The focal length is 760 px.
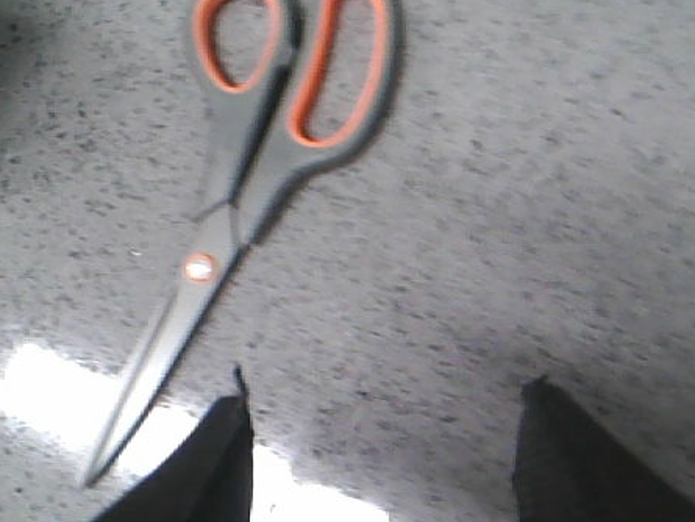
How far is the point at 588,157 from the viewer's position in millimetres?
263

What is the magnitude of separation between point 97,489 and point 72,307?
6.2 centimetres

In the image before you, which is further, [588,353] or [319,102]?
[319,102]

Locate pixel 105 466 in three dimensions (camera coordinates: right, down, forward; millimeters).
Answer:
(-80, 68, 261)

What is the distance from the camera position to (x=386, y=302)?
26.2cm

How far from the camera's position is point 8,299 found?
27.8 cm

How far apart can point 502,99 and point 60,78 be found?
163 mm

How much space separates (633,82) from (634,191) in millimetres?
40

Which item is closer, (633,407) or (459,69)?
(633,407)

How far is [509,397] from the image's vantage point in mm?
253

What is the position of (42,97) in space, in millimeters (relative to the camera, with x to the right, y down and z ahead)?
(-112, -60, 289)

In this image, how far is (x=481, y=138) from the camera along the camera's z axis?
268 millimetres

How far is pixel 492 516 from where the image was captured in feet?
0.811

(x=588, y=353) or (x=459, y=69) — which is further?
(x=459, y=69)

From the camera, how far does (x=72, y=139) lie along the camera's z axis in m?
0.285

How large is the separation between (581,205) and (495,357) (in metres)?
0.060

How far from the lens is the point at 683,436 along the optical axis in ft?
0.802

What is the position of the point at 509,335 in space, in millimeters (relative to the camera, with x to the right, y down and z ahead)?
(55, 25, 256)

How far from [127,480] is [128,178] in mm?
104

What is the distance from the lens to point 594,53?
26.9cm

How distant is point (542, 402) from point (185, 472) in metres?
0.048
